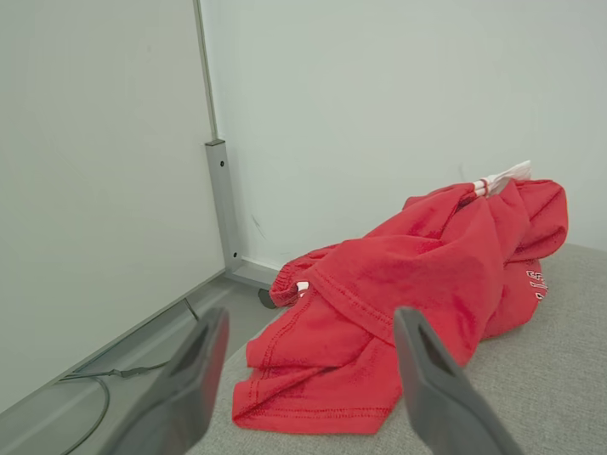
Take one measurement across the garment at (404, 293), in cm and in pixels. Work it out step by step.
Actual span ≈ 33.2 cm
Endpoints: (234, 419), (555, 183)
Span in the image = sqrt((555 - 234)^2 + (419 - 183)^2) = 398 px
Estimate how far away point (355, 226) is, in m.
0.81
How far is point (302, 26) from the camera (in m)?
0.69
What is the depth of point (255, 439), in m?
0.29
